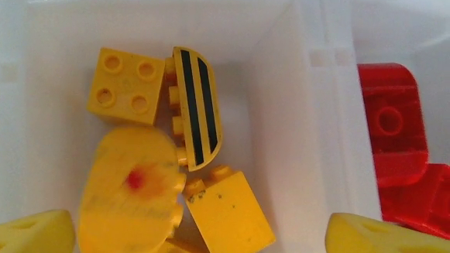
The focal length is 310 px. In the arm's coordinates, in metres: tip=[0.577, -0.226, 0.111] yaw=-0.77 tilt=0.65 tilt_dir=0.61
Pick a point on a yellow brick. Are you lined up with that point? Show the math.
Yellow brick: at (125, 90)
Going straight down, the gripper lands at: (184, 208)
Offset right in the picture ≈ -0.028 m
Offset up in the picture ≈ 0.055 m
Picture right, in the arm's axes = (cos(yaw), sin(yaw)) = (cos(-0.77), sin(-0.77)) = (0.718, -0.696)
Picture up, in the arm's axes = (-sin(yaw), cos(yaw)) = (0.696, 0.718)
Move = offset right × picture right + offset up × picture up = -0.028 × (0.718, -0.696) + 0.055 × (0.696, 0.718) = (0.018, 0.059) m
New position = tip + move = (0.577, -0.226) + (0.018, 0.059) = (0.595, -0.167) m
Length of the move = √(0.018² + 0.059²) = 0.062 m
Lined up (within 0.02 m)? 0.062 ≥ 0.02, so no
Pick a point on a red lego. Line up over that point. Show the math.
Red lego: at (390, 94)
Going straight down, the gripper lands at: (184, 208)
Offset right in the picture ≈ 0.095 m
Offset up in the picture ≈ 0.053 m
Picture right, in the arm's axes = (cos(yaw), sin(yaw)) = (cos(-0.77), sin(-0.77)) = (0.718, -0.696)
Picture up, in the arm's axes = (-sin(yaw), cos(yaw)) = (0.696, 0.718)
Move = offset right × picture right + offset up × picture up = 0.095 × (0.718, -0.696) + 0.053 × (0.696, 0.718) = (0.105, -0.028) m
New position = tip + move = (0.577, -0.226) + (0.105, -0.028) = (0.682, -0.254) m
Length of the move = √(0.105² + (-0.028)²) = 0.109 m
Lined up before moving (within 0.02 m)? 0.109 ≥ 0.02, so no
